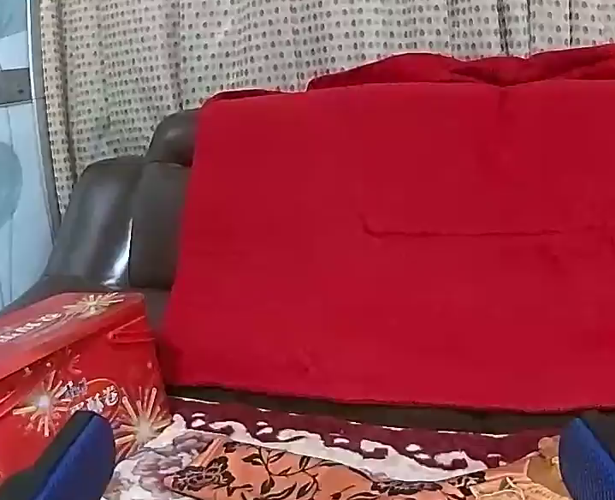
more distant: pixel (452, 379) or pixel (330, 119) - pixel (330, 119)
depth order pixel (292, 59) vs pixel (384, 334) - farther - pixel (292, 59)
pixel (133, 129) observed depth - 1254 mm
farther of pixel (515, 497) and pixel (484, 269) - pixel (484, 269)
